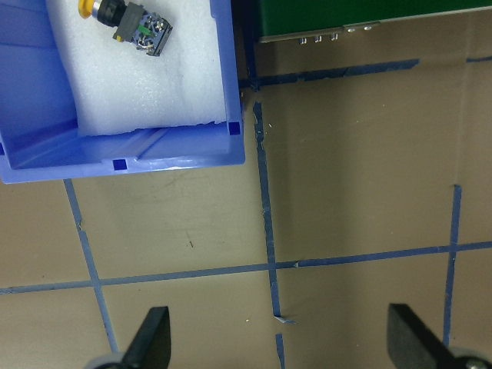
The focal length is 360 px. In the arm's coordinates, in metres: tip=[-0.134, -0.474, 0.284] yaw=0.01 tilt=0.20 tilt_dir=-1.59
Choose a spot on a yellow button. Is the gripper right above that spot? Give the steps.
Yellow button: at (127, 20)
Going straight down, the gripper lands at: (259, 162)
Error right in the image ≈ -0.125 m
Error up in the image ≈ 0.152 m
Image right, in the arm's axes = (cos(yaw), sin(yaw)) = (cos(0.01), sin(0.01)) = (1.000, 0.010)
Image up, in the arm's axes = (-sin(yaw), cos(yaw)) = (-0.010, 1.000)
Move = error right × image right + error up × image up = -0.125 × (1.000, 0.010) + 0.152 × (-0.010, 1.000) = (-0.127, 0.151) m
New position = tip + move = (-0.134, -0.474) + (-0.127, 0.151) = (-0.261, -0.323) m
Length of the move = √((-0.127)² + 0.151²) = 0.197 m
Lined up (within 0.02 m)? 0.197 ≥ 0.02, so no
